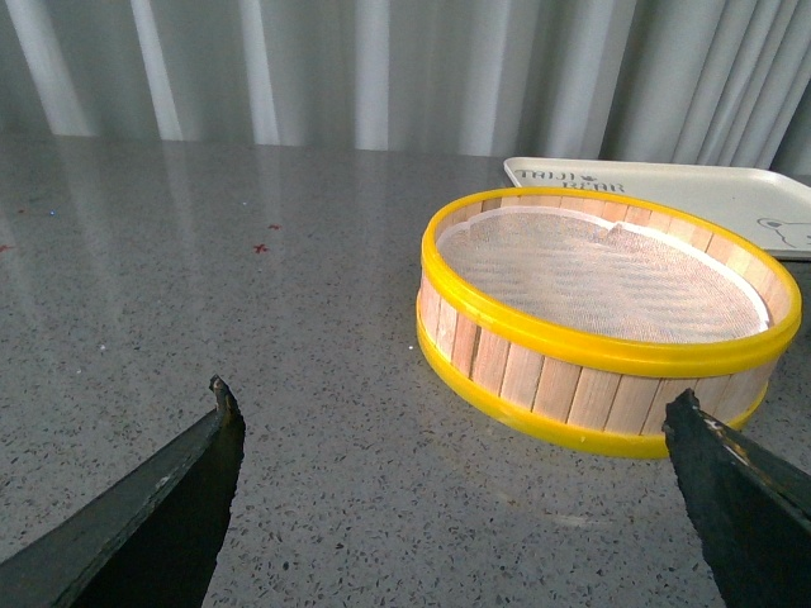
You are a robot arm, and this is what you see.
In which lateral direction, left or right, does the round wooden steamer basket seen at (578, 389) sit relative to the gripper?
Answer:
right
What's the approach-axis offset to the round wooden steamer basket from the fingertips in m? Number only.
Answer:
0.113
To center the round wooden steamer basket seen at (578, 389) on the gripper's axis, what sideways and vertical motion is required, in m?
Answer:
right 0.075, then down 0.084
